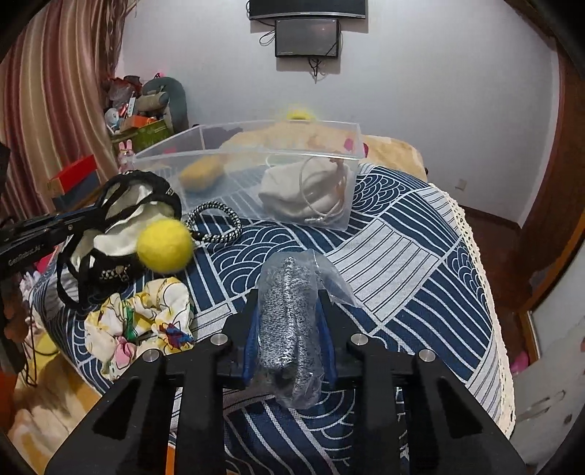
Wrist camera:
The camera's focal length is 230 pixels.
> The beige drawstring pouch stays where it is. Does the yellow floral scrunchie need to be moved left or right to reach it?
1. right
2. left
1. right
> To bring the blue-and-white patterned cloth at (410, 255) to the yellow floral scrunchie, should the robot move it toward the left or the right side of the image?
1. left
2. right
1. left
> What is the depth of the yellow floral scrunchie relative to the beige drawstring pouch, as seen from the camera: farther or closer?
1. farther
2. closer
2. closer
> Is the beige drawstring pouch narrow enough to grasp if the fingers open to 11 centimetres?
1. No
2. Yes
2. Yes
